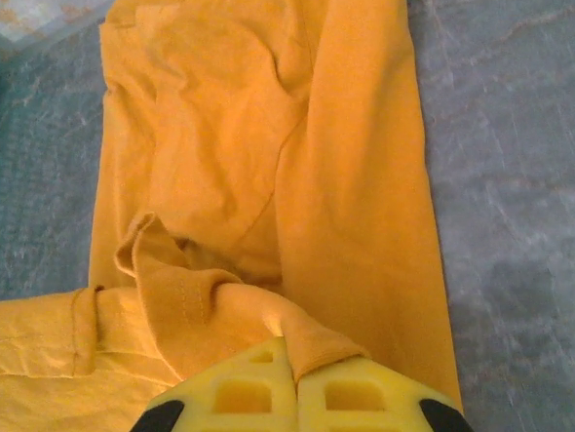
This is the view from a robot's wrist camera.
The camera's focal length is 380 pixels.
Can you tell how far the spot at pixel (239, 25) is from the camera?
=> Approximately 244 millimetres.
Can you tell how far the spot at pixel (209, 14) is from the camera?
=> Approximately 257 millimetres.
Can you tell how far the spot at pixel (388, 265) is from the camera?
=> Approximately 179 millimetres.
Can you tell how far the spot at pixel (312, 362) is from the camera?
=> Approximately 76 millimetres.
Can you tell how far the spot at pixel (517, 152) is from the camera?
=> Approximately 167 millimetres.
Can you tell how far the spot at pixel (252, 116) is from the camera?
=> Approximately 227 millimetres.
